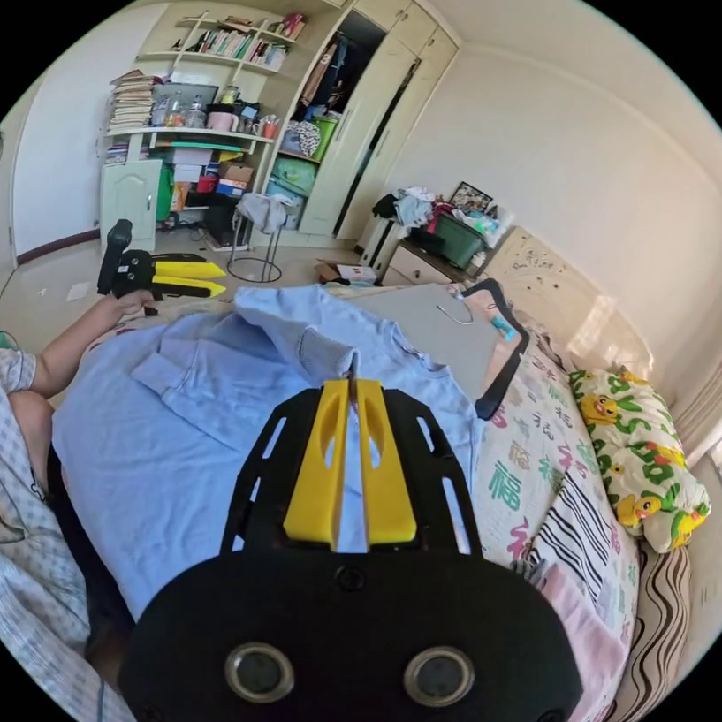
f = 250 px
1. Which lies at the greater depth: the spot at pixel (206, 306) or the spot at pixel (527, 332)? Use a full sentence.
Given the spot at pixel (206, 306) and the spot at pixel (527, 332), the farther one from the lens is the spot at pixel (527, 332).
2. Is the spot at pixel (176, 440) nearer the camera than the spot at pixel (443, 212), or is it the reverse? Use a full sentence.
Of the two, the spot at pixel (176, 440) and the spot at pixel (443, 212), the one nearest the camera is the spot at pixel (176, 440).
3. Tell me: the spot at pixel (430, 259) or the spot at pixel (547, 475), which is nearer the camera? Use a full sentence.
The spot at pixel (430, 259) and the spot at pixel (547, 475) differ in depth, and the closer of them is the spot at pixel (547, 475).
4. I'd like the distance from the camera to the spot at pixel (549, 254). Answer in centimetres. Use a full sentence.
The range from the camera to the spot at pixel (549, 254) is 167 centimetres.
